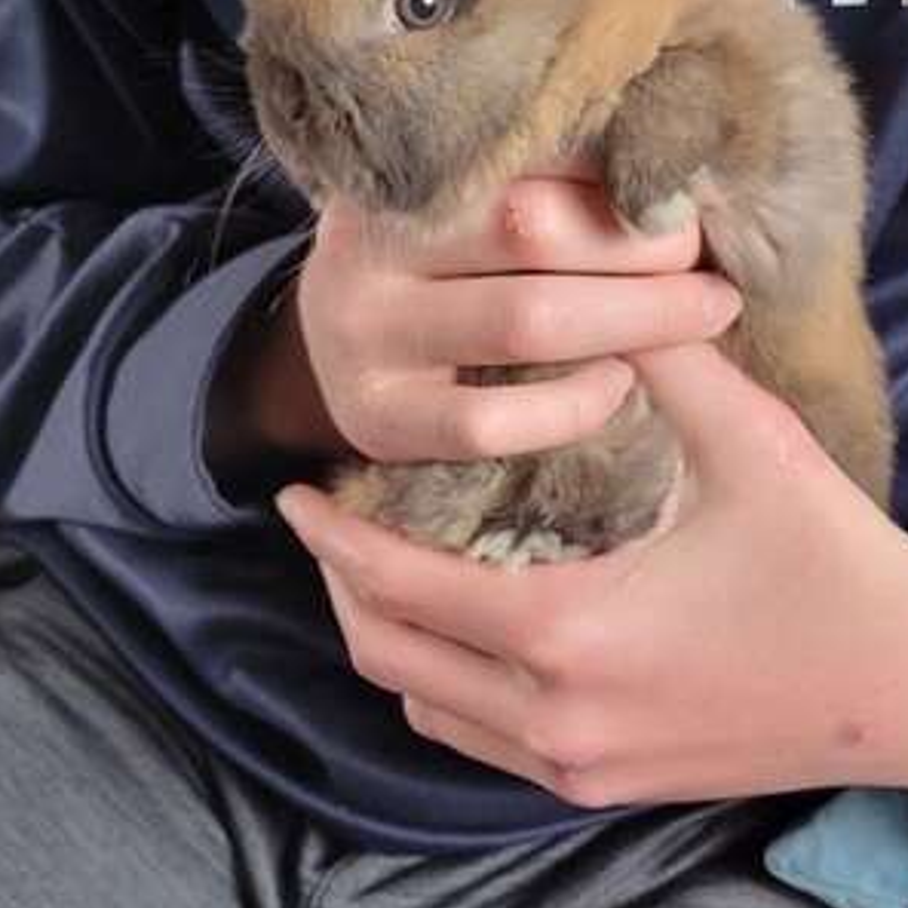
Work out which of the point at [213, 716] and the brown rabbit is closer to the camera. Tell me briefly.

Should be the brown rabbit.

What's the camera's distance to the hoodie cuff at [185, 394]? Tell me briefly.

Roughly 91.9 cm.

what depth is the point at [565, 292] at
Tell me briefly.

80.0 cm.

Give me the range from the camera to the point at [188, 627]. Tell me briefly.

95.5 cm or so.

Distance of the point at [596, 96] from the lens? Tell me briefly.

79.5 cm.

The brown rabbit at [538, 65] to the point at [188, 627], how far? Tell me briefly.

About 23.6 cm, straight-line.

